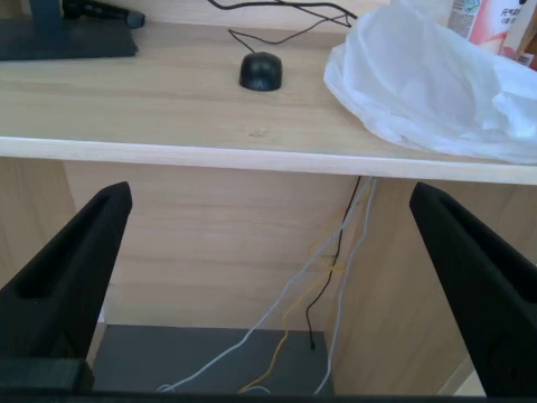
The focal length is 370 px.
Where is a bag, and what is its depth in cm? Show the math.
Pixel: (449, 77)
Edge pixels: (448, 153), (497, 55)
Span in the image = sqrt((497 - 448)^2 + (153 - 55)^2) = 110 px
True span: about 8.5 cm
Depth = focal length * true span / span in the image = 370 * 8.5 / 110 = 28.6 cm
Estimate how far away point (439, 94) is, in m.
0.285
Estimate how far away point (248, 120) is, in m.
0.361
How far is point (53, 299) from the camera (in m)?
0.080
